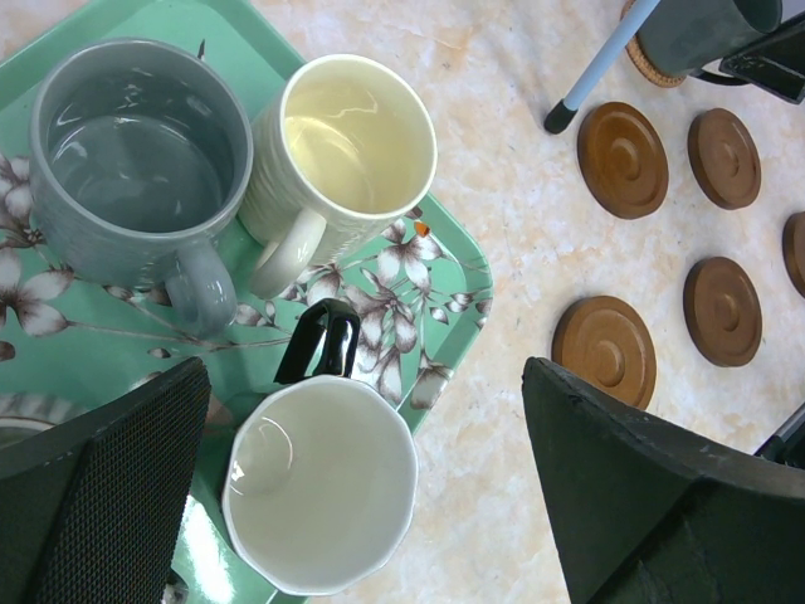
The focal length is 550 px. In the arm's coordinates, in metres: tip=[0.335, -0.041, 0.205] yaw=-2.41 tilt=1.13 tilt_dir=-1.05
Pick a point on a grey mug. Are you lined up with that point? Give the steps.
Grey mug: pixel (137, 157)
Where the gripper would land if lowered straight down: (289, 388)
Offset right in the picture ≈ -0.064 m
Offset up in the picture ≈ 0.132 m
Picture right, in the arm's axes = (cos(yaw), sin(yaw)) = (cos(-2.41), sin(-2.41)) = (-0.744, -0.668)
Picture up, in the arm's axes = (-sin(yaw), cos(yaw)) = (0.668, -0.744)
Move = offset right × picture right + offset up × picture up = -0.064 × (-0.744, -0.668) + 0.132 × (0.668, -0.744) = (0.136, -0.055) m
Target = tip + move = (0.335, -0.041) + (0.136, -0.055) = (0.471, -0.096) m
Distance to move = √(0.136² + (-0.055)²) = 0.147 m
Lined up (within 0.02 m)? 0.147 ≥ 0.02, so no
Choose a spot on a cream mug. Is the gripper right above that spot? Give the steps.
Cream mug: pixel (351, 145)
Where the gripper would land if lowered straight down: (289, 388)
Offset right in the picture ≈ 0.063 m
Offset up in the picture ≈ 0.165 m
Picture right, in the arm's axes = (cos(yaw), sin(yaw)) = (cos(-2.41), sin(-2.41)) = (-0.744, -0.668)
Picture up, in the arm's axes = (-sin(yaw), cos(yaw)) = (0.668, -0.744)
Move = offset right × picture right + offset up × picture up = 0.063 × (-0.744, -0.668) + 0.165 × (0.668, -0.744) = (0.063, -0.165) m
Target = tip + move = (0.335, -0.041) + (0.063, -0.165) = (0.398, -0.206) m
Distance to move = √(0.063² + (-0.165)²) = 0.177 m
Lined up (within 0.02 m)? 0.177 ≥ 0.02, so no
